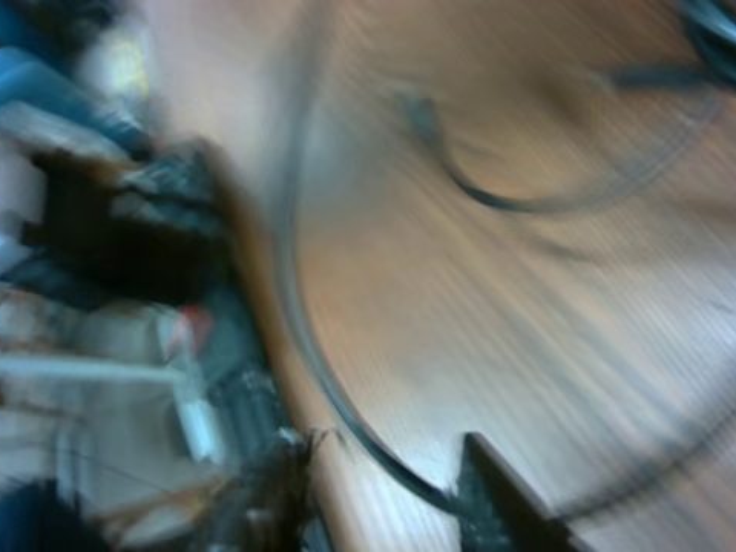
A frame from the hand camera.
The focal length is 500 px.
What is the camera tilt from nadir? Roughly 41°.
